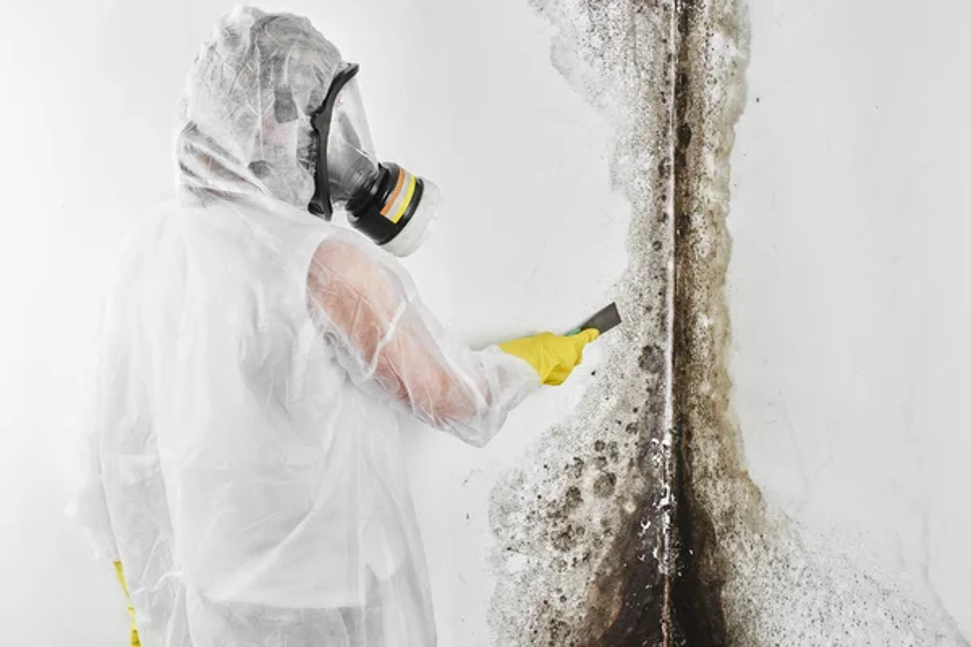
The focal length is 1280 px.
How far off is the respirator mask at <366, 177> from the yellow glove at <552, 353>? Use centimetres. Roughly 39.8 cm
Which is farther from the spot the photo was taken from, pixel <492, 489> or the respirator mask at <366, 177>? Pixel <492, 489>
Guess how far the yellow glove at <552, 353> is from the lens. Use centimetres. Roughly 186.3 cm
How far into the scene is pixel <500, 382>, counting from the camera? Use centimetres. Roughly 175.0 cm
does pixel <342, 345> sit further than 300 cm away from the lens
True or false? False
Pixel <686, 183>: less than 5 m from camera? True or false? True
